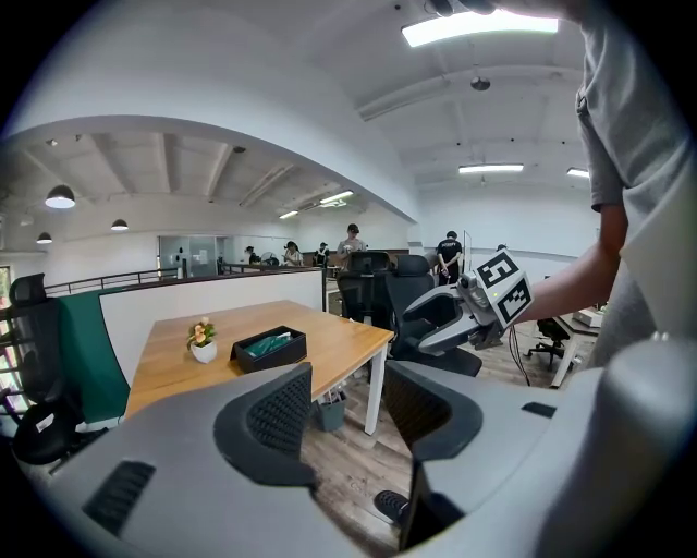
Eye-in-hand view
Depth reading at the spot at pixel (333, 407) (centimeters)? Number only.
84
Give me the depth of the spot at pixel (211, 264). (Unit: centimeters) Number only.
474
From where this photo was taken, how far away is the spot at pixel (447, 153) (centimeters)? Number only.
263
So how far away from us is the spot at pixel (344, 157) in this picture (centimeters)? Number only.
189
